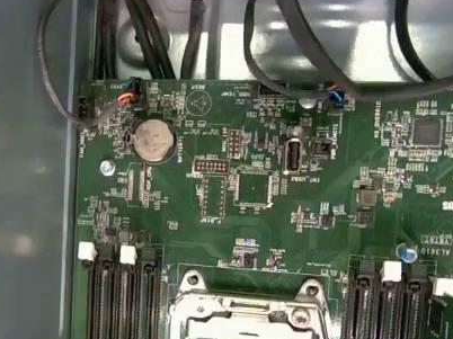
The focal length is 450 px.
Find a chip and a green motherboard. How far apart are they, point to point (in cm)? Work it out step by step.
Chip: pixel (426, 128), depth ≈ 19.2 cm
Green motherboard: pixel (246, 185), depth ≈ 20.9 cm
Difference in the image plane ≈ 7.9 cm
Depth difference = 20.9 - 19.2 = 1.7 cm
Distance = √(difference in the image plane² + depth difference²) = √(7.9² + 1.7²) = 8.1 cm
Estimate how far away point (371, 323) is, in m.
0.199
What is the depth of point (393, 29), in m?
0.204
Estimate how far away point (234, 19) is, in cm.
21.9
